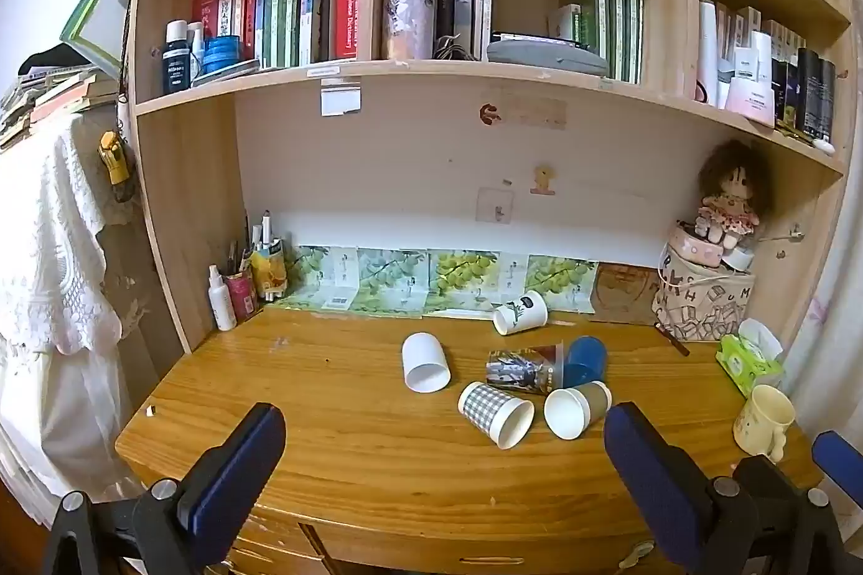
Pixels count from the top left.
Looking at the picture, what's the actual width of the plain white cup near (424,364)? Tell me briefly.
Maybe 2.5 inches.
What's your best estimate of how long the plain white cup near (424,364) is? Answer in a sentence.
It's 3.8 inches long.
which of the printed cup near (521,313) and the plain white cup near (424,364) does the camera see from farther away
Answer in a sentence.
That would be the printed cup.
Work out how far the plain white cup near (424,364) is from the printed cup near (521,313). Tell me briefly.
Around 9.0 inches.
